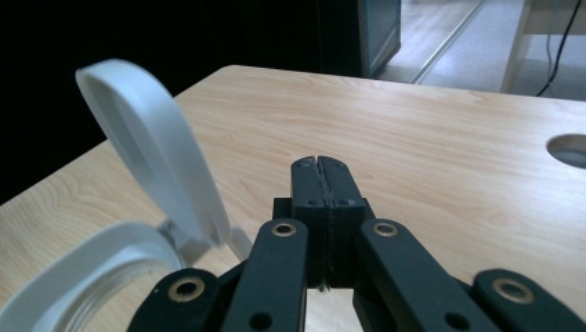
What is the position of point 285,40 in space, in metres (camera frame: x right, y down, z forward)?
(-0.031, -0.543, 1.304)

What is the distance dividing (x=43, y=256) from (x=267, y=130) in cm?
27.2

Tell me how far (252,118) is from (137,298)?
0.26 meters

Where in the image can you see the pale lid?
(155, 148)

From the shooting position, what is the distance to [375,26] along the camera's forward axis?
1.52 metres

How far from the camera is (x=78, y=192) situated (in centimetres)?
37.2

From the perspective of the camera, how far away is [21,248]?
0.32 metres

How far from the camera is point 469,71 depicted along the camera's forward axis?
64.18 inches

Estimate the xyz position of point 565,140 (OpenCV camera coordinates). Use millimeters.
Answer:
(249, -23, 271)

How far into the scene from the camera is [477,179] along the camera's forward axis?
0.26 m

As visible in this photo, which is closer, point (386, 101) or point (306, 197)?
point (306, 197)

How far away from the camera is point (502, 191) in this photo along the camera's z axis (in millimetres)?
244

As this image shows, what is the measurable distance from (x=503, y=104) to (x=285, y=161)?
0.814 feet

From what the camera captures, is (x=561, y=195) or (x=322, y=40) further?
(x=322, y=40)

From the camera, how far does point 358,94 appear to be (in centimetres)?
41.0

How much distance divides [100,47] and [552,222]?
82.9 cm

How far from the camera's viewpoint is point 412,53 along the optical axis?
1.94 meters

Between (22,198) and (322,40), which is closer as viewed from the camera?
(22,198)
